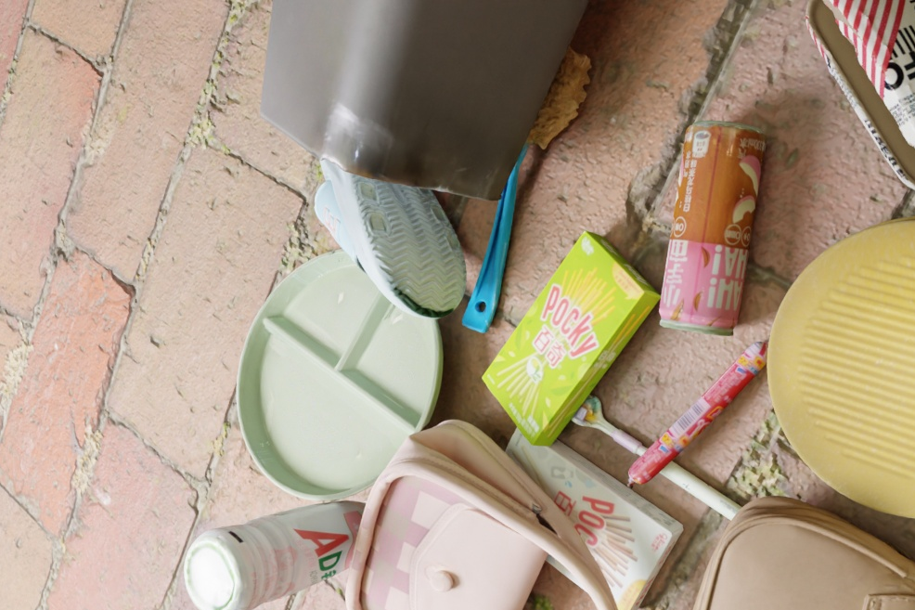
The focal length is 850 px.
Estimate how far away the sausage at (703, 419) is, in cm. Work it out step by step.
Edge pixels: (766, 347), (629, 486)
Real span parallel to the image plane: about 14.4 cm
Apparent span = sqrt((766 - 629)^2 + (486 - 347)^2) = 195 px
Depth = focal length * real span / apparent span = 850 * 14.4 / 195 = 62.8 cm
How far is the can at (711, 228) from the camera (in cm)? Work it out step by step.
Edge pixels: (728, 122), (695, 331)
Real span parallel to the image plane: about 15.3 cm
Apparent span = sqrt((728 - 695)^2 + (331 - 122)^2) = 212 px
Depth = focal length * real span / apparent span = 850 * 15.3 / 212 = 61.3 cm
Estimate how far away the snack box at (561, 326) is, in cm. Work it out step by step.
Edge pixels: (626, 261), (509, 418)
Real span parallel to the image plane: about 15.5 cm
Apparent span = sqrt((626 - 509)^2 + (418 - 261)^2) = 196 px
Depth = focal length * real span / apparent span = 850 * 15.5 / 196 = 67.2 cm
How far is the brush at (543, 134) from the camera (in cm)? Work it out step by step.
Edge pixels: (580, 53), (466, 328)
Real span parallel to the image plane: about 24.5 cm
Apparent span = sqrt((580 - 466)^2 + (328 - 53)^2) = 298 px
Depth = focal length * real span / apparent span = 850 * 24.5 / 298 = 69.9 cm
